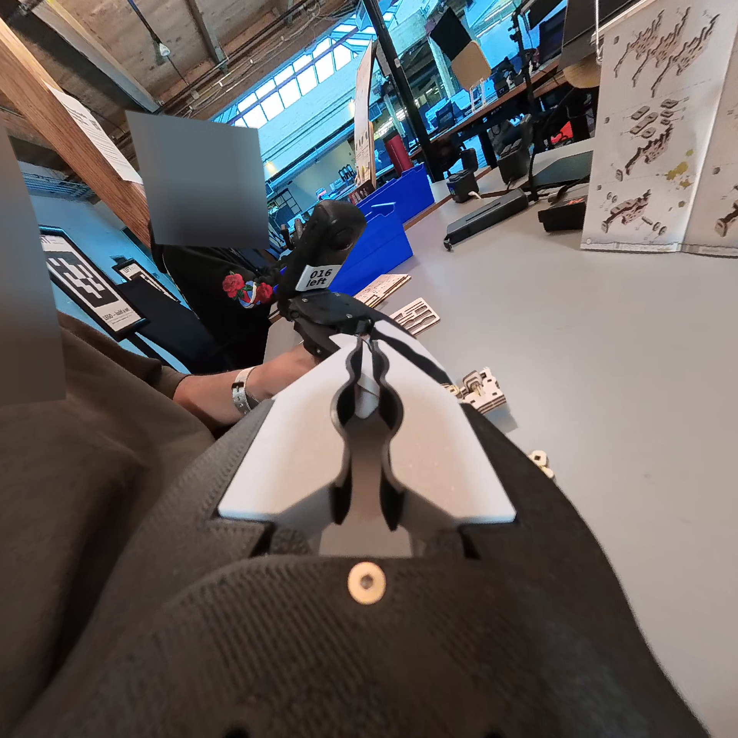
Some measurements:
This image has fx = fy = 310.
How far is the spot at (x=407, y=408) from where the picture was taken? around 3.7 inches
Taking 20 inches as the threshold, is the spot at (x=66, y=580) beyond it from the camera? nope
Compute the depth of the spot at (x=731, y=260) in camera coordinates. around 8.4 inches
